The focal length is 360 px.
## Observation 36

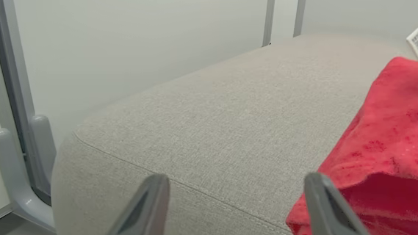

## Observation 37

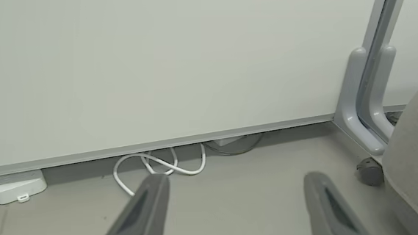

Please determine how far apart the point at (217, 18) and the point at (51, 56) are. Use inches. Somewhere around 11.0 in.
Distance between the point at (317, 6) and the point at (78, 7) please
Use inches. The distance is about 16.4 in.
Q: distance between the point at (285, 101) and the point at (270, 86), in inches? Roughly 2.4 in.
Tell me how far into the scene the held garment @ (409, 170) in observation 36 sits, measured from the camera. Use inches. It's about 5.4 in away.
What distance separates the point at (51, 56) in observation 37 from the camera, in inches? Roughly 24.0 in.
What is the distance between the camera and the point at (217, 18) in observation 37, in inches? It's roughly 25.5 in from the lens.
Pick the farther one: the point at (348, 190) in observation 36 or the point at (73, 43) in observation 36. The point at (73, 43) in observation 36 is the more distant one.
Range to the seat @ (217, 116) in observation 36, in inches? The seat @ (217, 116) in observation 36 sits about 19.0 in away.
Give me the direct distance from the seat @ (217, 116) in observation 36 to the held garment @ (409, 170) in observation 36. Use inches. Around 13.9 in, point to point.
